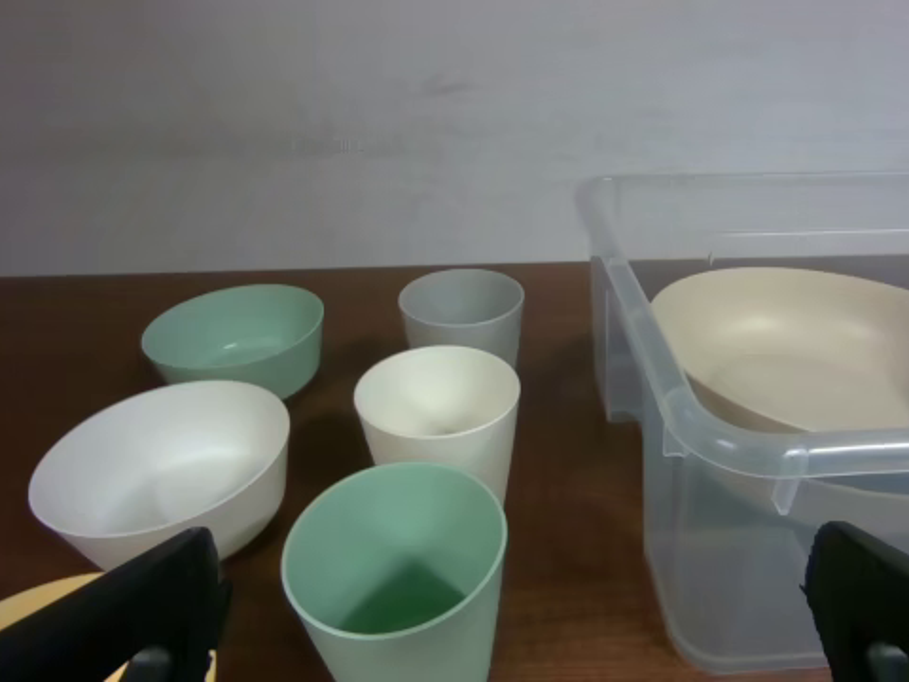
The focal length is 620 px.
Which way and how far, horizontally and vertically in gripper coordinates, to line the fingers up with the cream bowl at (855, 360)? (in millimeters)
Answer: 218 mm right; 115 mm down
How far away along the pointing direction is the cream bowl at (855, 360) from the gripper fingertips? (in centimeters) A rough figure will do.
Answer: ~28 cm
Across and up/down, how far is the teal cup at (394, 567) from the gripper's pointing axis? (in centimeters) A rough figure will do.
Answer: 5 cm left; 13 cm down
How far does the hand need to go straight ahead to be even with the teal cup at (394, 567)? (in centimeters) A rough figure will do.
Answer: ~12 cm
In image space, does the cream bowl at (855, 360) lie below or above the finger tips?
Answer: above
